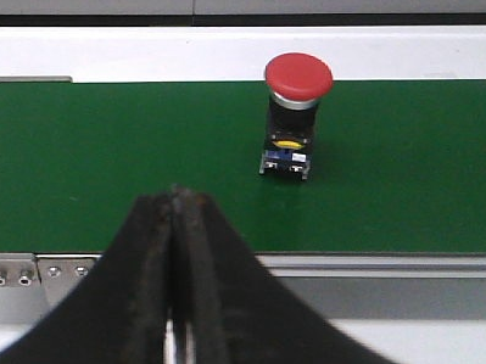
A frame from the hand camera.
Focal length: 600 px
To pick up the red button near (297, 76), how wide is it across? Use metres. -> 0.037 m
